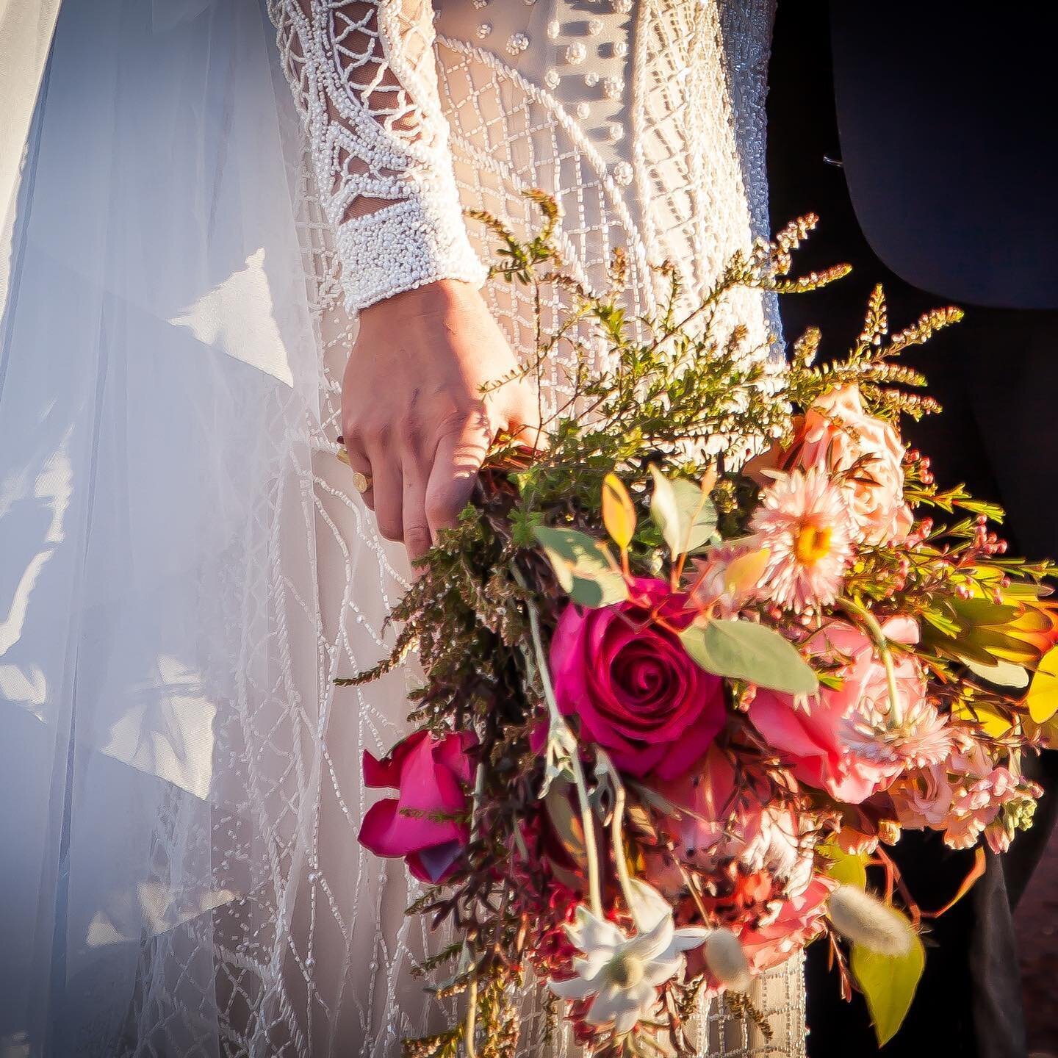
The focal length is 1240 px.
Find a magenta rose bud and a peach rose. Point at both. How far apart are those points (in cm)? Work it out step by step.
Magenta rose bud: pixel (636, 682), depth: about 57.4 cm
Peach rose: pixel (859, 457), depth: about 64.4 cm
Difference across the image: about 16.4 cm
Depth difference = 64.4 - 57.4 = 7.0 cm
Distance = sqrt(difference across the image^2 + depth difference^2) = sqrt(16.4^2 + 7.0^2) = 17.8 cm
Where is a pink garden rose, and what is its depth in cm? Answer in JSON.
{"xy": [855, 715], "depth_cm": 59.6}
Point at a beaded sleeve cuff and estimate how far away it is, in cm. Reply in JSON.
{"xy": [404, 250], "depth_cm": 77.6}
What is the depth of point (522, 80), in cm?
83.4
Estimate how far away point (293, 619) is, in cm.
86.3
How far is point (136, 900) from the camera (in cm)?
82.4
